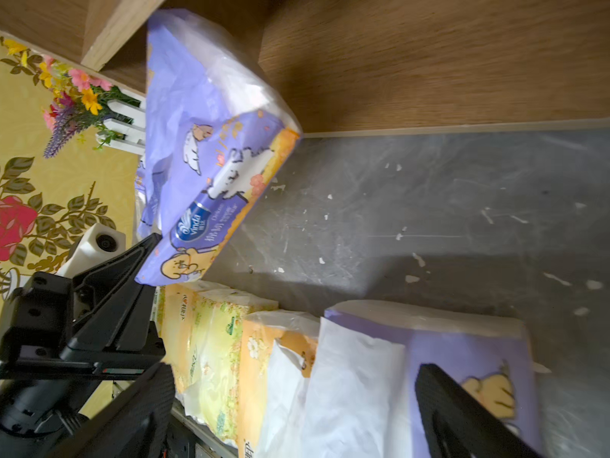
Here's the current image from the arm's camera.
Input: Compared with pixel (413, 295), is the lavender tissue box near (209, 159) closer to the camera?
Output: yes
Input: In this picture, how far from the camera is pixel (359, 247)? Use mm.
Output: It's about 216 millimeters away.
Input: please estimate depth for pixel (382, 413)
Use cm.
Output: I'd say 12.2 centimeters.
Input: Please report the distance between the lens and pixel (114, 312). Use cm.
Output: The depth is 17.0 centimeters.
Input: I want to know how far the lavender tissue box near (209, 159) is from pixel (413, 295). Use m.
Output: I get 0.159 meters.
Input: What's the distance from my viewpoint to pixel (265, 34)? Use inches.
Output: It's about 11.5 inches away.
